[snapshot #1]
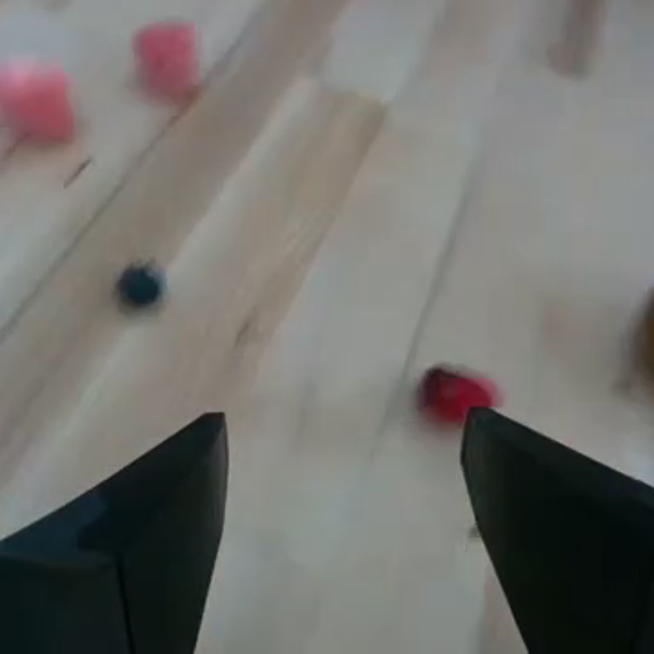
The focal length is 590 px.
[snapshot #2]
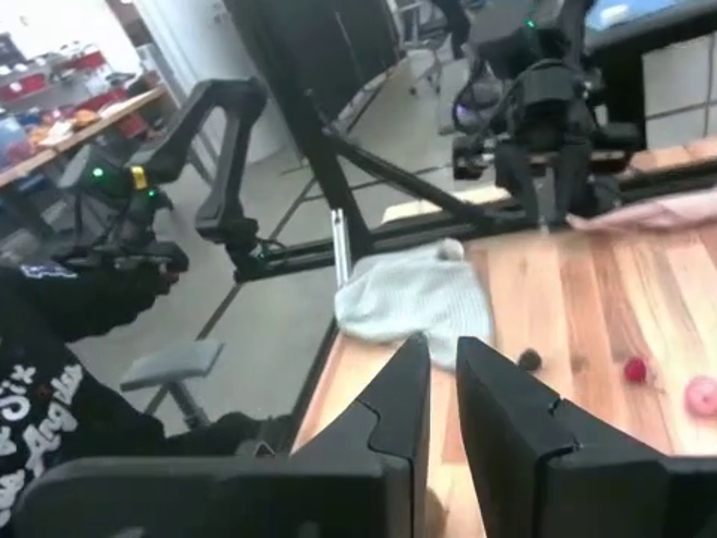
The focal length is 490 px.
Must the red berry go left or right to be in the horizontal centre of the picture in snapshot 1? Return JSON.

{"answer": "left"}

